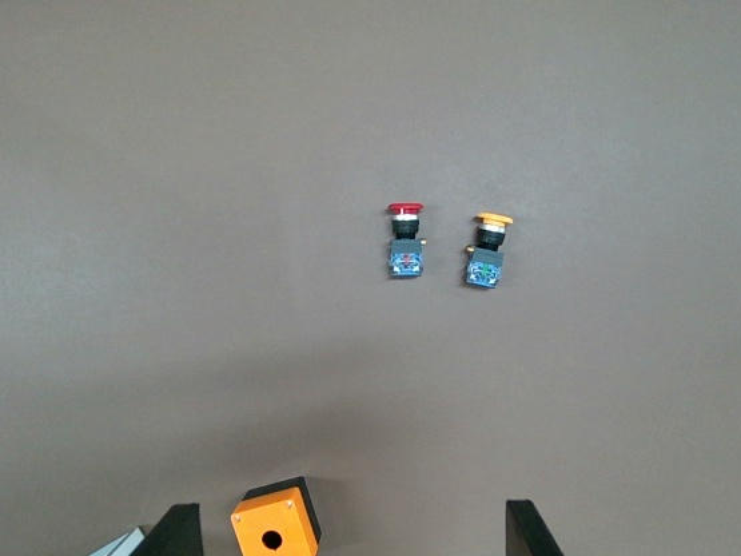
[INFO] the orange box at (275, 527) left or right of hand: Left.
[INFO] the orange box along-axis offset from fingertips: 364 millimetres.
[INFO] the orange box vertical displacement from TCP boresight, wrist camera: Down by 201 millimetres.
